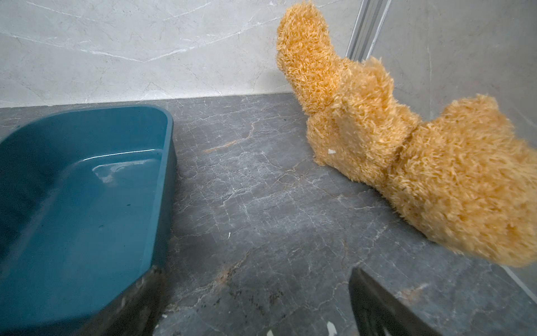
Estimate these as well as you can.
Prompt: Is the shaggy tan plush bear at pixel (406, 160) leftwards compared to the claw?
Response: No.

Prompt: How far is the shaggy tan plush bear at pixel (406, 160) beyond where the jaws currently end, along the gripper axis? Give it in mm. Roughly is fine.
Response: Around 97 millimeters.

